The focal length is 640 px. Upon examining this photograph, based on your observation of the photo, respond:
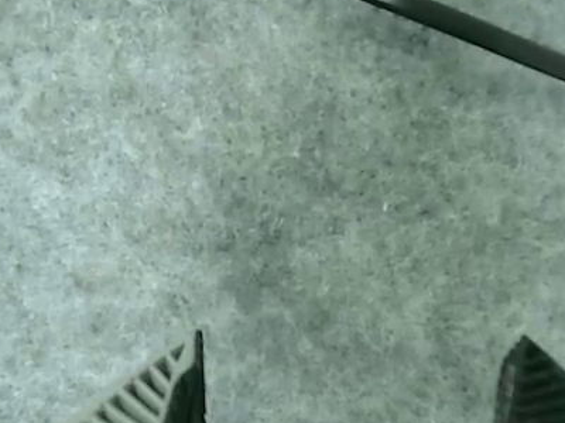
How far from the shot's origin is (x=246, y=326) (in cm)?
15.5

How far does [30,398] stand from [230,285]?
5.5 centimetres

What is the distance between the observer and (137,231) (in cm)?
15.2

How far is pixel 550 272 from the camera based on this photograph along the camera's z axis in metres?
0.164

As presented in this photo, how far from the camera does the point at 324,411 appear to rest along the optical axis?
0.519 feet

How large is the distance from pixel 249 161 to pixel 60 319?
0.059 m

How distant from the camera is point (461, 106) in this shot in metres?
0.159

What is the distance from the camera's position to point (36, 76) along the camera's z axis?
14.8 cm

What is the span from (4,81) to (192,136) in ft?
0.145

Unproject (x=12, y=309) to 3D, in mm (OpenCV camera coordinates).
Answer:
(-64, 23, 149)

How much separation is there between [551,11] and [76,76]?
116 millimetres

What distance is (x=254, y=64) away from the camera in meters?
0.153

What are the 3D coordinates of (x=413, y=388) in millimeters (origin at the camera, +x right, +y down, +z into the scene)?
(33, 45, 161)

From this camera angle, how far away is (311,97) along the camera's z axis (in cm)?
15.5

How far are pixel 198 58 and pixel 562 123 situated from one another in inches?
3.61

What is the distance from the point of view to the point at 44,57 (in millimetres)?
148

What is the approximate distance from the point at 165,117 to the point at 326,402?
80mm

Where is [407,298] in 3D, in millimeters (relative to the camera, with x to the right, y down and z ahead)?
(31, 22, 160)
